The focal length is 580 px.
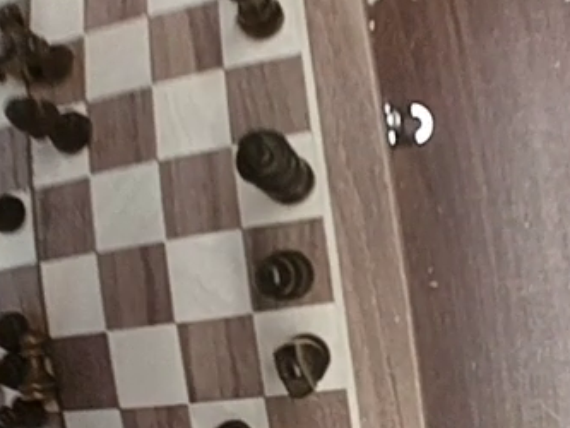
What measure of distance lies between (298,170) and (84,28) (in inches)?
4.71

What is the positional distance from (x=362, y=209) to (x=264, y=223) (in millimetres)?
35

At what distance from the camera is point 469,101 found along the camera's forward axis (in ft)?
0.72

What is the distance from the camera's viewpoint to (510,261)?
21.1cm

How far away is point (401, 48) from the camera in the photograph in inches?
8.93

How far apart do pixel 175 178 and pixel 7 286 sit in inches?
3.48

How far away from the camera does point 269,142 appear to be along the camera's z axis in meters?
0.16

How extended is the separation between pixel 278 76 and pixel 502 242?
10.6 centimetres

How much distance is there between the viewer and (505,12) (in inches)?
8.65

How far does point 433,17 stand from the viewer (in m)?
0.23

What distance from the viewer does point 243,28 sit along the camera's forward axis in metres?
0.21

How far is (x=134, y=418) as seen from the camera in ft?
0.69

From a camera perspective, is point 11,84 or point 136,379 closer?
point 136,379

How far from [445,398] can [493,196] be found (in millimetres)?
82

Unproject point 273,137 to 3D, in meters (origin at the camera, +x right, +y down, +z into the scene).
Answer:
(-0.003, -0.021, 0.158)

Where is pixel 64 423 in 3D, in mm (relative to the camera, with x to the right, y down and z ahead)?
(-92, 83, 215)

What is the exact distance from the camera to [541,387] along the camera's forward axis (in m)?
0.20

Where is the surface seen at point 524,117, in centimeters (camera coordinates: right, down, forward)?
(9.4, -4.0, 21.5)

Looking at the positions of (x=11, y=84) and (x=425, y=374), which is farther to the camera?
(x=11, y=84)

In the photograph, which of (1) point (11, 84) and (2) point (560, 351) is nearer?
(2) point (560, 351)
